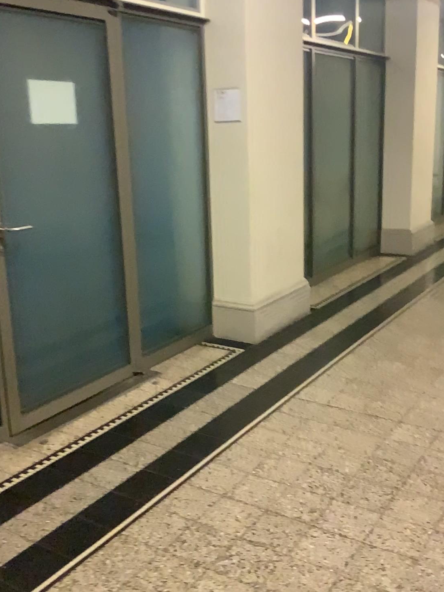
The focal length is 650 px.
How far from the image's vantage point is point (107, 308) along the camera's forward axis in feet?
12.6

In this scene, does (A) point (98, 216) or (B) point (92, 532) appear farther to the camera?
(A) point (98, 216)

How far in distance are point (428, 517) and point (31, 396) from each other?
2.04 m

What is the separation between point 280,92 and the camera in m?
4.55

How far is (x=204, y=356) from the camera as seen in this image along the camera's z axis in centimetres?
428

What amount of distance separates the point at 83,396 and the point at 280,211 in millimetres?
2016

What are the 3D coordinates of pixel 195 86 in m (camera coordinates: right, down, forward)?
(-0.18, -1.43, 4.37)

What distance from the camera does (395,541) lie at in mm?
2363

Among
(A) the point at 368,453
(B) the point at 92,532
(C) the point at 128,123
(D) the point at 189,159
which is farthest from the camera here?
(D) the point at 189,159

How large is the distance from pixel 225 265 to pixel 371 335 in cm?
113

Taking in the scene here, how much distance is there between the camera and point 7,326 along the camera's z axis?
316 centimetres

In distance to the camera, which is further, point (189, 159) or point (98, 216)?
point (189, 159)

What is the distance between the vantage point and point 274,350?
14.3ft

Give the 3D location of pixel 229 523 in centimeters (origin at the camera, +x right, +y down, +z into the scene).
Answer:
(3, 86, 251)

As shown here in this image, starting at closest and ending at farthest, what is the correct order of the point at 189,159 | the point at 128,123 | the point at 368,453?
the point at 368,453 < the point at 128,123 < the point at 189,159

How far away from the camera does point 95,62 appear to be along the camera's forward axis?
138 inches

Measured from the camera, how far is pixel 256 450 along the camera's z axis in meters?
3.05

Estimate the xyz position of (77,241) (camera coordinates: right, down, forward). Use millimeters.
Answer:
(-796, -301, 3561)

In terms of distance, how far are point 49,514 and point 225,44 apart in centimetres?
299

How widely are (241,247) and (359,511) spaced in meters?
2.30

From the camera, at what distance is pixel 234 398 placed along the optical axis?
366 centimetres

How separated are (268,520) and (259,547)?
0.55 feet

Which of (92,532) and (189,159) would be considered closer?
(92,532)
